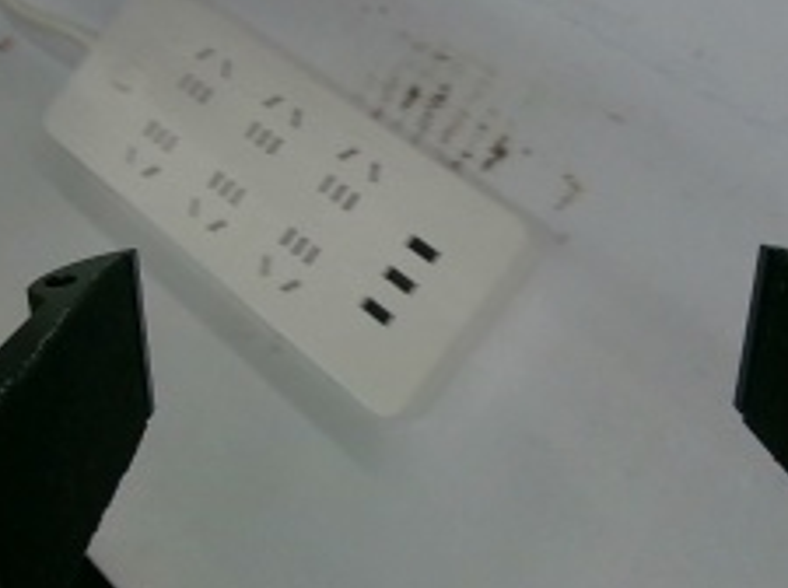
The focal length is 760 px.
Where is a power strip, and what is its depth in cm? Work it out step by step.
Location: (288, 183)
Edges: (216, 276), (345, 101)
Size in the image = sqrt((345 - 216)^2 + (276 - 101)^2) = 217 px
Actual size ≈ 8.6 cm
Depth = focal length * actual size / size in the image = 760 * 8.6 / 217 = 30.1 cm
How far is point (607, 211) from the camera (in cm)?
28.7
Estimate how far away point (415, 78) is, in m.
0.324
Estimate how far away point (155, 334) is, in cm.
33.6
